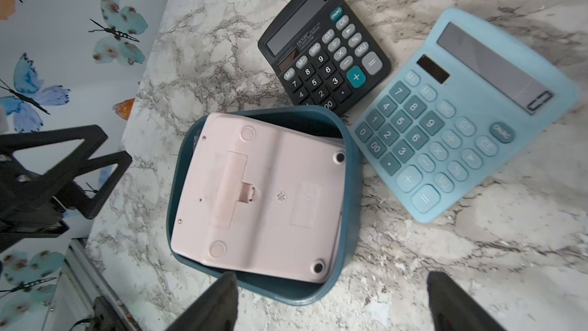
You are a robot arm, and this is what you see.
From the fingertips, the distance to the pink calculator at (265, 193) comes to 11.2 centimeters.
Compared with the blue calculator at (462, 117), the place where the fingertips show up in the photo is lower.
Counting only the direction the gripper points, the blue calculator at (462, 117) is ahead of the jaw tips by 13.0 centimeters.
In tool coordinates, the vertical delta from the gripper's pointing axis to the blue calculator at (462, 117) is 2.5 centimeters up.
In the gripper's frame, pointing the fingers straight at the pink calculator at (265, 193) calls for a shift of 5.2 centimeters to the left and 2.5 centimeters down.
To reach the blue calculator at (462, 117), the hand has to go right.
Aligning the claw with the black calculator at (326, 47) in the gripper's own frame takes 0.4 centimeters to the left and 6.9 centimeters up.
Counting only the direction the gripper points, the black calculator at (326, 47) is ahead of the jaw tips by 24.3 centimeters.
